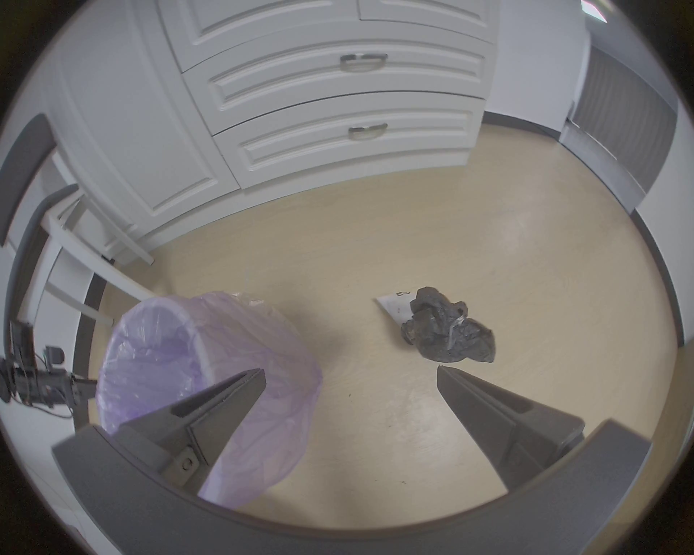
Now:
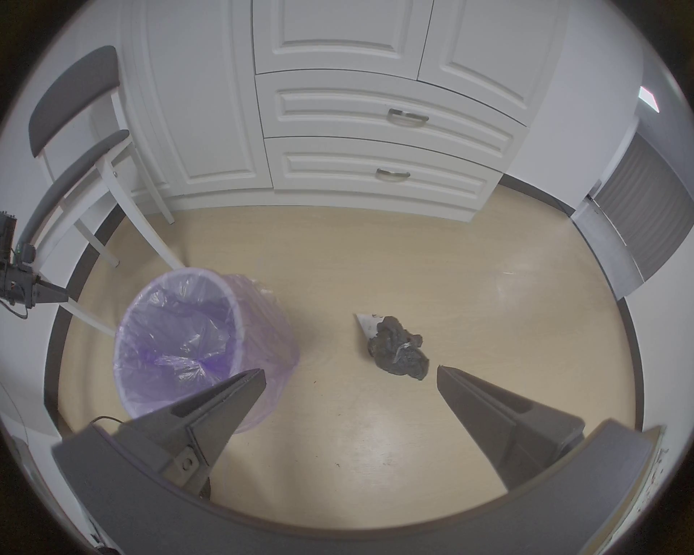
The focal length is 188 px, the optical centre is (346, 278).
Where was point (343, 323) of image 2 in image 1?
[364, 313]
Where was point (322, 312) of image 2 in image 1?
[334, 308]
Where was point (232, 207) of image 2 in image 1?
[206, 225]
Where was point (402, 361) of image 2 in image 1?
[459, 343]
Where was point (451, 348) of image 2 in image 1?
[497, 306]
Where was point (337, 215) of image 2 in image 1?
[320, 195]
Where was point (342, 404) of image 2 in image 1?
[390, 413]
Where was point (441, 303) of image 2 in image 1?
[469, 257]
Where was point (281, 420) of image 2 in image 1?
[323, 450]
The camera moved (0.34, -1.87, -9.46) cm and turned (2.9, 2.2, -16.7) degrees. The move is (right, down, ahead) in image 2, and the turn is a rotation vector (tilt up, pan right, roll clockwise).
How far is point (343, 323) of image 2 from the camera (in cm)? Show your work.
Same point in image 1: (364, 313)
Lens distortion: small
Without the rotation = (364, 313) rotated by (-2.9, -2.2, 16.7) degrees = (345, 325)
Parallax in x = 345 − 343 = 2 px, too small to triangulate
Depth by eye ≈ 45.4 cm
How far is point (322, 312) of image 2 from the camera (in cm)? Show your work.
Same point in image 1: (334, 308)
Lens distortion: small
Without the rotation = (334, 308) rotated by (-2.9, -2.2, 16.7) degrees = (317, 312)
Parallax in x = 317 − 322 = -5 px, too small to triangulate
Depth by eye ≈ 46.5 cm
